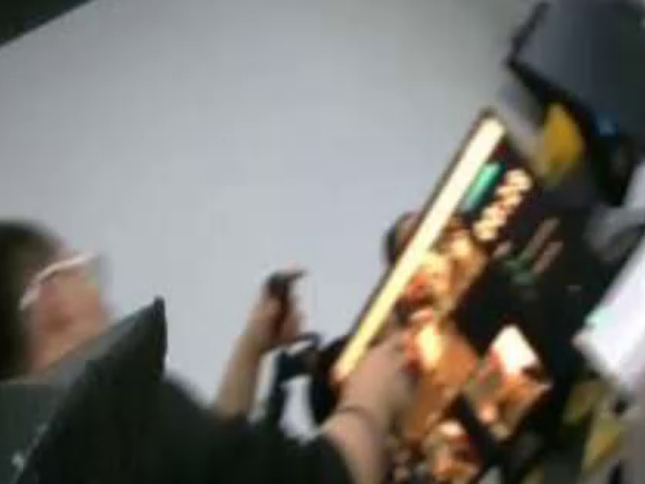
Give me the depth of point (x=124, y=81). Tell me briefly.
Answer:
It's 3.78 meters away.
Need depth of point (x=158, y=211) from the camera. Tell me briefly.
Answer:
I'd estimate 3.39 meters.
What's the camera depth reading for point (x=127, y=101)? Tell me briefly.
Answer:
About 3.71 meters.
